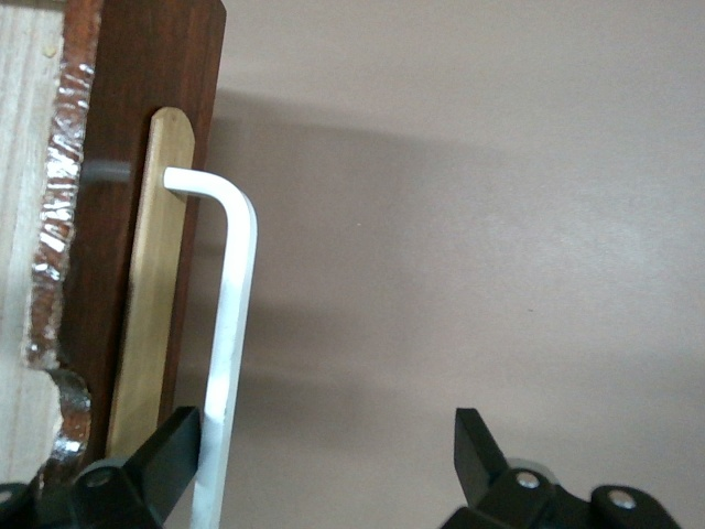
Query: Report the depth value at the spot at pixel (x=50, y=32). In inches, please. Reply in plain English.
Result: The depth of the spot at pixel (x=50, y=32) is 6.9 inches.
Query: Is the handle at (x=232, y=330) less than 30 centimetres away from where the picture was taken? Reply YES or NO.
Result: YES
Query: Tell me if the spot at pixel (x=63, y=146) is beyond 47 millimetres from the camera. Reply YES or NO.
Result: YES
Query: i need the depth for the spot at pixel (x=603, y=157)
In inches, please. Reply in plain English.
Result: The estimated depth of the spot at pixel (x=603, y=157) from the camera is 10.8 inches.
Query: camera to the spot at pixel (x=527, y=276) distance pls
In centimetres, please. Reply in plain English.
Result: Along the camera's viewing axis, the spot at pixel (x=527, y=276) is 27.6 centimetres out.
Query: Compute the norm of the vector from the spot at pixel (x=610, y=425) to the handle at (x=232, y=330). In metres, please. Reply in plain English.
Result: The segment joining the spot at pixel (x=610, y=425) and the handle at (x=232, y=330) has a length of 0.254 metres.
